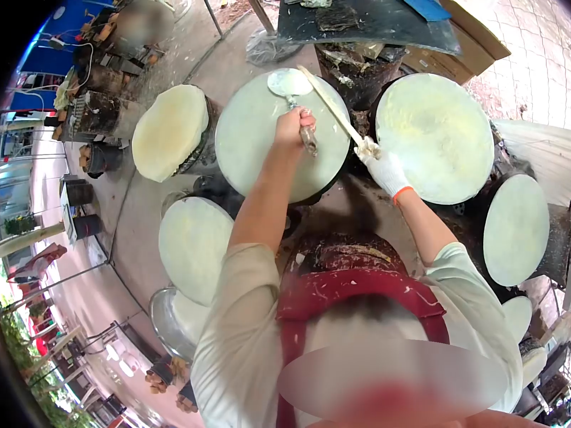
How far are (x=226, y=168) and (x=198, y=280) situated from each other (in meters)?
0.38

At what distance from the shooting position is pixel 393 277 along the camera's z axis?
0.29 m

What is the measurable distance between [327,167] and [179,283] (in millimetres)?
635

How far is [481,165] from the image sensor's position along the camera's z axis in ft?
1.44

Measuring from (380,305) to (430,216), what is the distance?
0.23m

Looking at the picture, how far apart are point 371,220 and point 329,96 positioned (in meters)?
0.93

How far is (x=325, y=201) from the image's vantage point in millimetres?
1304

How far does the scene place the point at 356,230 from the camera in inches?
50.55

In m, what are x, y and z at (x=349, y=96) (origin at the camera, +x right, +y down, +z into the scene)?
(0.278, -0.550, 0.878)

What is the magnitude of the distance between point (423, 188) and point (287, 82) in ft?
1.52

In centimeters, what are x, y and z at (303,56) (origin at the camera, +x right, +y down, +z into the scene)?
(8.9, -110.4, 123.9)

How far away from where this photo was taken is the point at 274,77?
519mm

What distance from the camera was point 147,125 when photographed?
68.7cm

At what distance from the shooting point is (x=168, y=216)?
68.0 centimetres

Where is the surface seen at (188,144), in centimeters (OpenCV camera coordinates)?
(-31.8, -22.8, 64.0)

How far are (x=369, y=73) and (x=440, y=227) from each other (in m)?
0.61

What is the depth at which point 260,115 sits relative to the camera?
22.16 inches

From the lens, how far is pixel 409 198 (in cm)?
38.7
